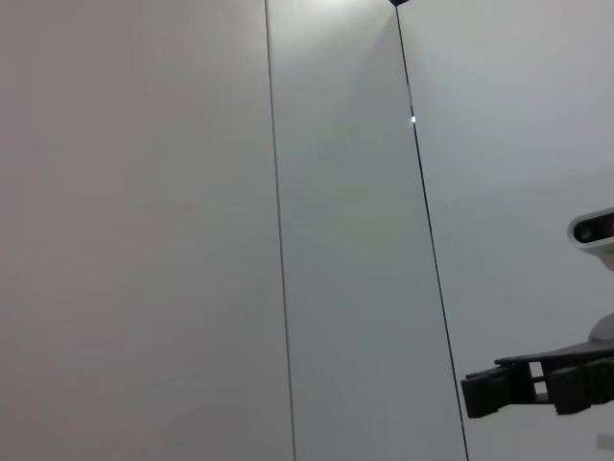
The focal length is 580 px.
Q: What distance separates the spot at pixel (459, 107) from the camera, in m? Format: JSON
A: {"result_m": 1.088}
Q: By how much does the camera's distance to the spot at pixel (489, 341) exceed its distance to the spot at pixel (35, 378), in m? Format: JSON
A: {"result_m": 0.515}
Q: distance camera the spot at pixel (211, 313)
I need it in m. Format: JSON
A: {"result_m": 0.615}
Q: ok so the spot at pixel (292, 156) and the spot at pixel (160, 326), which one is further away from the camera in this shot
Format: JSON
A: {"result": "spot at pixel (292, 156)"}
Q: distance the spot at pixel (35, 378) and the spot at pixel (211, 313)
I need it in m. Format: JSON
A: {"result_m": 0.197}
Q: I'd like the distance from the camera to the spot at pixel (273, 17). I need it in m. Format: JSON
A: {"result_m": 0.844}
